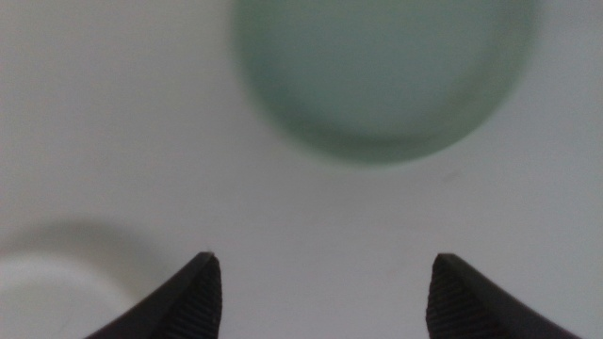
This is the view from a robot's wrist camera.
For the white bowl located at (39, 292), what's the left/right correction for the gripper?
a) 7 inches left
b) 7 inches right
a) 7 inches left
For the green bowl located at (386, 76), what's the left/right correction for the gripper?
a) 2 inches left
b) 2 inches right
b) 2 inches right
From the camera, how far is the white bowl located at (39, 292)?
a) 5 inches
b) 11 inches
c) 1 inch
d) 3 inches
b) 11 inches
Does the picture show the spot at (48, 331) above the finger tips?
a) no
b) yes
a) no
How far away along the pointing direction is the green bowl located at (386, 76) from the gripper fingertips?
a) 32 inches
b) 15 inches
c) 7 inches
c) 7 inches
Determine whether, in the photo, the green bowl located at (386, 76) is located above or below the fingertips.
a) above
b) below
a) above
